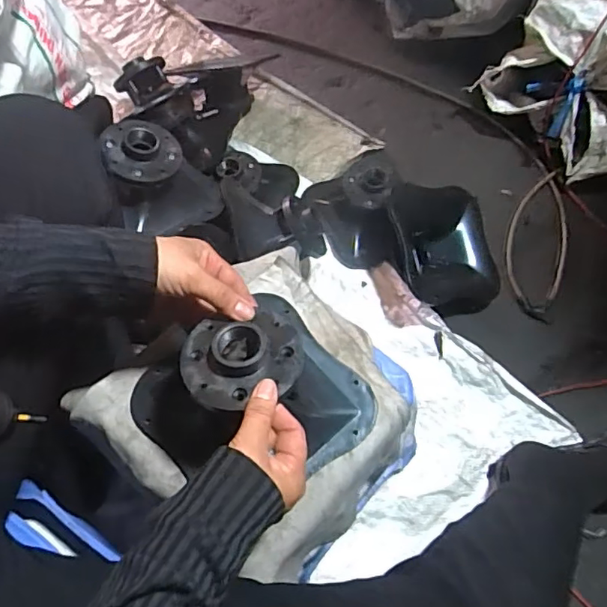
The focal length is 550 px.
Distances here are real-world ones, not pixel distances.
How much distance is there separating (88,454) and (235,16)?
0.910 metres

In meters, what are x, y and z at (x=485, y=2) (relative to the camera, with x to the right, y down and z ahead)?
(0.310, -0.511, 0.930)

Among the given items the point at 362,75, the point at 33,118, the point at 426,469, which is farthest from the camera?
the point at 362,75

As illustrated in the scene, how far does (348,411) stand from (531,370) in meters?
0.434

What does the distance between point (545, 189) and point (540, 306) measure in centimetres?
21.9

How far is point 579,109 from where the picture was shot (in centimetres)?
87.0

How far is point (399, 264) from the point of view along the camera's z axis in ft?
2.781

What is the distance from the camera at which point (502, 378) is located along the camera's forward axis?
76.3 centimetres

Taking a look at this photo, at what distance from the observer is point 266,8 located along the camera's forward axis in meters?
1.164

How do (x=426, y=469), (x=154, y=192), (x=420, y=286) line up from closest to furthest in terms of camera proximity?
(x=154, y=192), (x=426, y=469), (x=420, y=286)

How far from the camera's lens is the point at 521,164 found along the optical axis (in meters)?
0.962

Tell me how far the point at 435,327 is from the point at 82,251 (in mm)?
530

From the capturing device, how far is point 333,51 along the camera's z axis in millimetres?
1113

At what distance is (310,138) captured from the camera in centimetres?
100.4

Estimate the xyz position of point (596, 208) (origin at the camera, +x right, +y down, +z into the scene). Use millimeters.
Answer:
(493, -159, 919)

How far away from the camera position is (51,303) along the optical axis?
414 millimetres

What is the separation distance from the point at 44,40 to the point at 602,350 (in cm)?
85.2

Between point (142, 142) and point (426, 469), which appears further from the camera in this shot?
point (426, 469)

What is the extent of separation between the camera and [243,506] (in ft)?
1.131

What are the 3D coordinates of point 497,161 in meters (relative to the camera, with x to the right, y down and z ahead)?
(0.343, -0.252, 0.969)

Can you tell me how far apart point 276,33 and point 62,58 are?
57.8 centimetres

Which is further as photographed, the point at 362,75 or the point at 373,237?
the point at 362,75

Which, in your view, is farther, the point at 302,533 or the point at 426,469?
the point at 426,469
